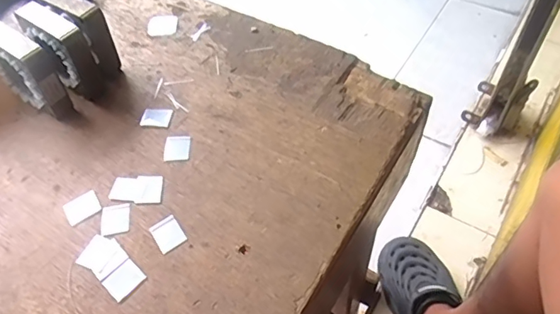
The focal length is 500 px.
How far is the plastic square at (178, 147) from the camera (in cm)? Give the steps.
Edges: (164, 148), (190, 148)
True size ≈ 2.3 cm
Size in the image = 190 − 164 = 26 px
Depth = focal length × true size ÷ size in the image = 500 × 2.3 ÷ 26 = 44.2 cm
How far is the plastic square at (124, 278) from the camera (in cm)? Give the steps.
Edges: (109, 293), (138, 267)
True size ≈ 2.9 cm
Size in the image = √((138 − 109)² + (293 − 267)²) = 39 px
Depth = focal length × true size ÷ size in the image = 500 × 2.9 ÷ 39 = 37.2 cm
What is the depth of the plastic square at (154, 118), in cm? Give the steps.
Edges: (141, 117), (171, 118)
True size ≈ 2.8 cm
Size in the image = √((171 − 141)² + (118 − 117)²) = 30 px
Depth = focal length × true size ÷ size in the image = 500 × 2.8 ÷ 30 = 46.7 cm
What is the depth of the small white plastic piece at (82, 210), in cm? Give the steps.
Edges: (65, 217), (98, 199)
True size ≈ 3.0 cm
Size in the image = √((98 − 65)² + (217 − 199)²) = 38 px
Depth = focal length × true size ÷ size in the image = 500 × 3.0 ÷ 38 = 39.5 cm
